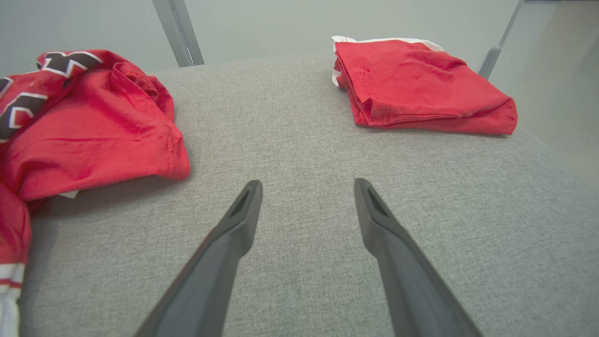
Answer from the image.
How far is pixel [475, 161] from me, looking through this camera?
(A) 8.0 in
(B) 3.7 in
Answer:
(A)
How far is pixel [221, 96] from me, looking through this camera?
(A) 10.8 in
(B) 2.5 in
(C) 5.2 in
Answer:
(A)
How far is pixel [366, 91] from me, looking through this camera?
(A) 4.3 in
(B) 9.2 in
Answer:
(B)
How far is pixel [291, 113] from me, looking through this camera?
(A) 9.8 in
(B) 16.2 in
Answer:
(A)
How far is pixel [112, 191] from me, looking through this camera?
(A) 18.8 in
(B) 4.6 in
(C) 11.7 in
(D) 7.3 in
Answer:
(D)
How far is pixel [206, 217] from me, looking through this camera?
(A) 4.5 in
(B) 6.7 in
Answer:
(B)
